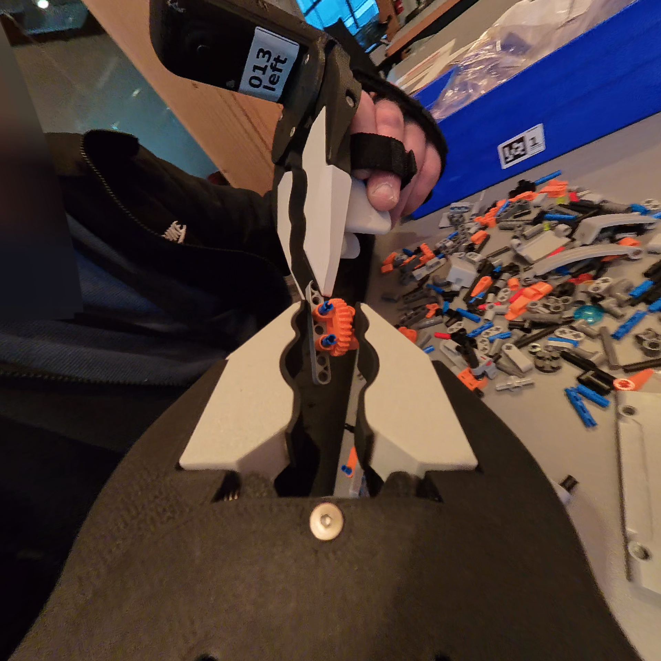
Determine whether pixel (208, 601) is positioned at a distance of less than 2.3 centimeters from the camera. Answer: No.
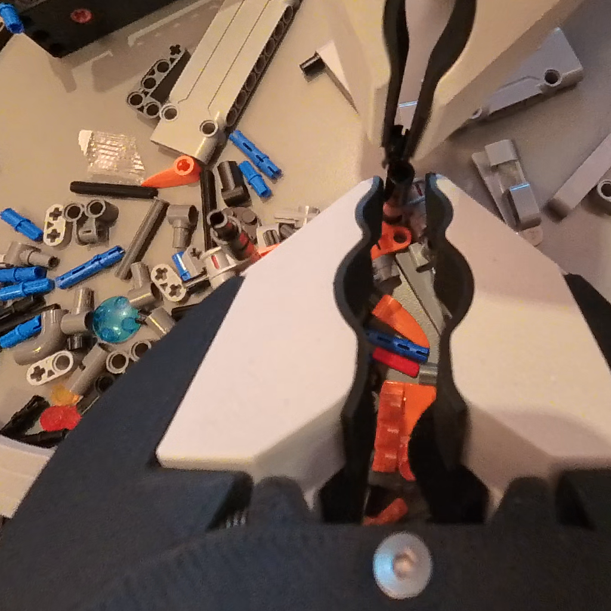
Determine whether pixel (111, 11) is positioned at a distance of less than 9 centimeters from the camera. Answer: No.
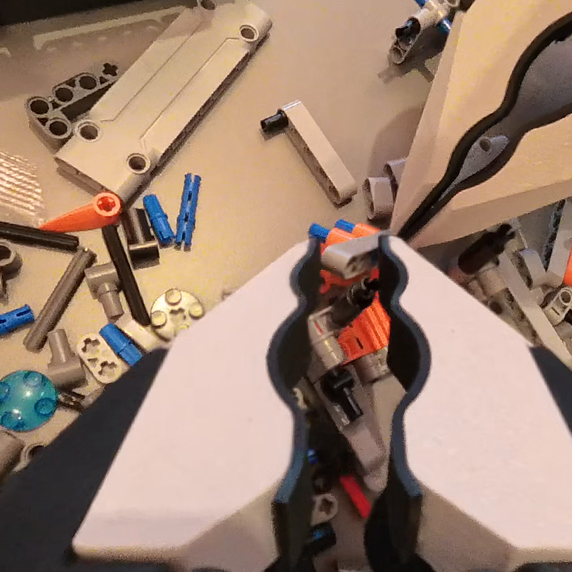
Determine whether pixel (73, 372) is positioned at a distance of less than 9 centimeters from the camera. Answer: No.
